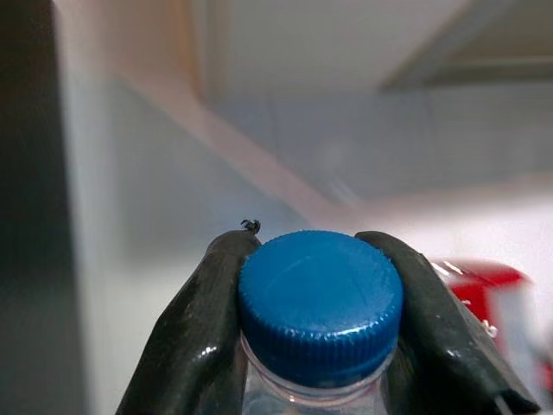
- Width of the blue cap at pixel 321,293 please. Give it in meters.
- 0.028 meters
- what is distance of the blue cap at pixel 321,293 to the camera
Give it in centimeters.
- 6.3 centimeters
